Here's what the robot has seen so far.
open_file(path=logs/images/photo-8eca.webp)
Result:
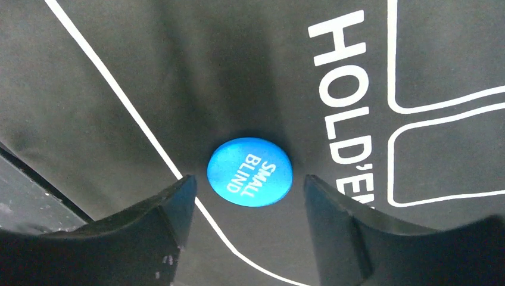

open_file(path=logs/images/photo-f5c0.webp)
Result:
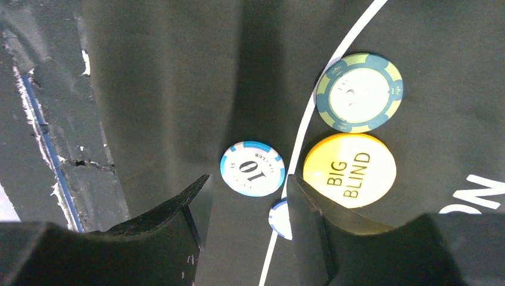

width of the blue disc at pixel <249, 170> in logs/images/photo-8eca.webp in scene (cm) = 5
